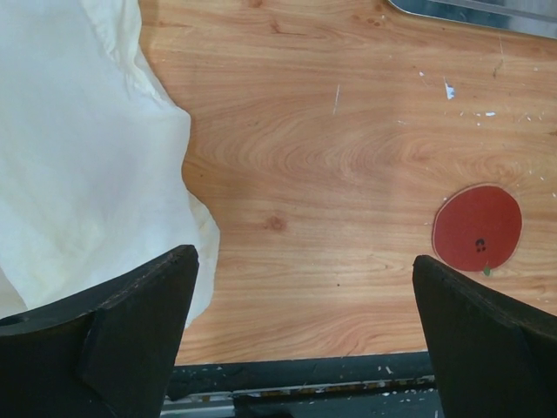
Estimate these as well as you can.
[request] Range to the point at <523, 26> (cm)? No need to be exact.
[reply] 28 centimetres or so.
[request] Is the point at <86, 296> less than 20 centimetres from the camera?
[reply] yes
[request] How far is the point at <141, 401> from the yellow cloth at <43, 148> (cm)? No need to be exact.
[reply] Estimated: 18 centimetres.
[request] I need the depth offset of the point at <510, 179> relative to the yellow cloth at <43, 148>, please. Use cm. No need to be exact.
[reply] I'd say 8 centimetres.
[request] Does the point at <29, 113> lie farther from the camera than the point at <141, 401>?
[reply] yes
